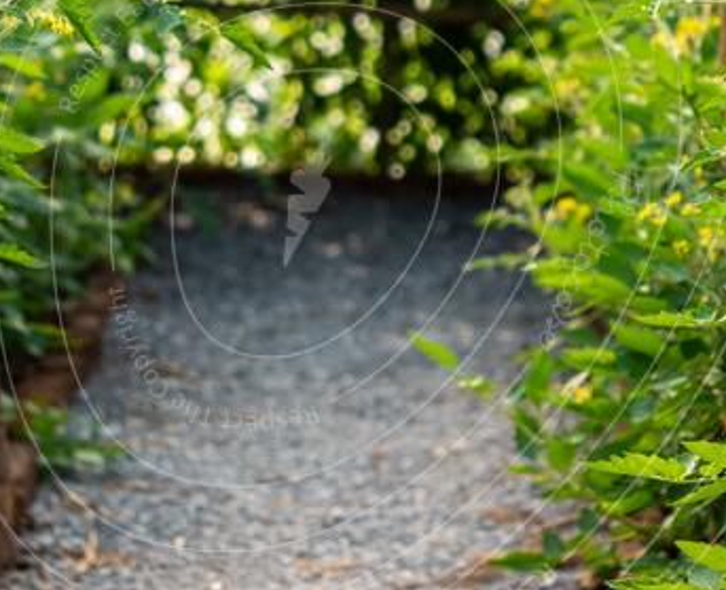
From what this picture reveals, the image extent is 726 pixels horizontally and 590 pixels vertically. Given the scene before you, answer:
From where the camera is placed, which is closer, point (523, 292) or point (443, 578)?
point (443, 578)

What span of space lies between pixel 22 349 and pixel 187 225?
3560 millimetres

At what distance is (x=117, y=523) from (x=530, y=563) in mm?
2084

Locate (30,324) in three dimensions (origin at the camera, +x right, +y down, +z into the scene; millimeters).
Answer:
(-816, 73, 9552)

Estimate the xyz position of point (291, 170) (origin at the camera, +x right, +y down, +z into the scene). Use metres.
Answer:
(-0.26, -0.45, 13.93)

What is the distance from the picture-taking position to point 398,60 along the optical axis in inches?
550

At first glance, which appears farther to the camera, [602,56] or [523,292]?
[523,292]

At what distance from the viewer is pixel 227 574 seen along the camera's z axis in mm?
7775

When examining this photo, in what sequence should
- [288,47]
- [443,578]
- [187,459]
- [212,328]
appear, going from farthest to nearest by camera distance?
[288,47] > [212,328] > [187,459] > [443,578]

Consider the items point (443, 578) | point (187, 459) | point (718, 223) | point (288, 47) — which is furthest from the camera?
point (288, 47)

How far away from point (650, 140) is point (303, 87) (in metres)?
6.39

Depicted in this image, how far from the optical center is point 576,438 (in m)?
6.99

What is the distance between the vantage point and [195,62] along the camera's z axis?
12.2m

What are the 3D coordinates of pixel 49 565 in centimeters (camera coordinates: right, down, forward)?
(-62, 54, 771)

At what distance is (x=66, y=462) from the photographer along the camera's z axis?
342 inches

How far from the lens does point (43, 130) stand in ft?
32.2

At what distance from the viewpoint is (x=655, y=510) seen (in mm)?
6820

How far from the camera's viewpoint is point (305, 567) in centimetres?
785

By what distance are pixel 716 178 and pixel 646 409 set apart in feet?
2.53

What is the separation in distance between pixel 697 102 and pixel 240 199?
268 inches

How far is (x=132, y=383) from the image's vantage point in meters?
10.2

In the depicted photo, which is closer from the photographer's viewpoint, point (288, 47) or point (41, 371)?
point (41, 371)

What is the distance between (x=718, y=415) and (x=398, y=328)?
524cm
